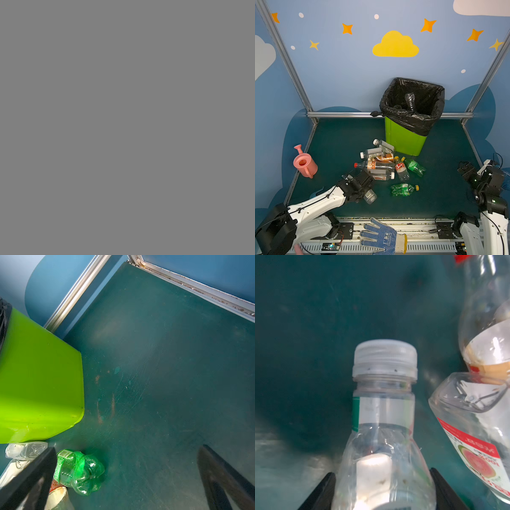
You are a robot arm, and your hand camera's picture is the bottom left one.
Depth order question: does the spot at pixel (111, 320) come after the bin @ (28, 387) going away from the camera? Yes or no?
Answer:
Yes.
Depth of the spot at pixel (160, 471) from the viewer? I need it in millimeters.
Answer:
254 mm.
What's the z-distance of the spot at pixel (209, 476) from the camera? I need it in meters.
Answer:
0.088 m.
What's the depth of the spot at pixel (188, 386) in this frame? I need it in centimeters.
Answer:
26.4 cm.
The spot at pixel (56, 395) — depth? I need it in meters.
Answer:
0.330 m.
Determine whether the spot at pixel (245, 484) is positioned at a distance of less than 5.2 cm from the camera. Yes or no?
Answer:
No.
